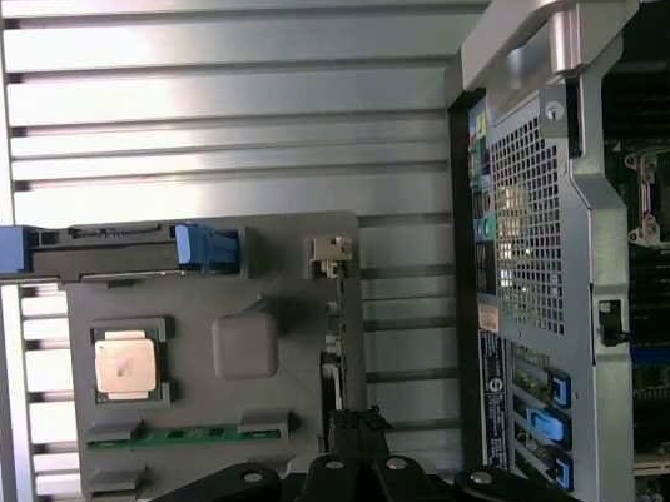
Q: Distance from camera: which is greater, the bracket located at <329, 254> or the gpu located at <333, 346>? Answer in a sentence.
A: Comparing the gpu located at <333, 346> and the bracket located at <329, 254>, the more distant object is the gpu.
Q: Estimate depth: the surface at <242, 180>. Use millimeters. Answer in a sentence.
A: From the lens, the surface at <242, 180> is about 375 mm away.
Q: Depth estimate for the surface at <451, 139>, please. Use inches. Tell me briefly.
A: The surface at <451, 139> is at a depth of 14.4 in.
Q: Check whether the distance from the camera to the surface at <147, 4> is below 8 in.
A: Nope.
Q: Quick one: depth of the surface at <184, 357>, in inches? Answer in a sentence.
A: In camera coordinates, the surface at <184, 357> has a depth of 14.2 in.
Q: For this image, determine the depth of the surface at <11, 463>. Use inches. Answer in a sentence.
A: The range from the camera to the surface at <11, 463> is 14.3 in.
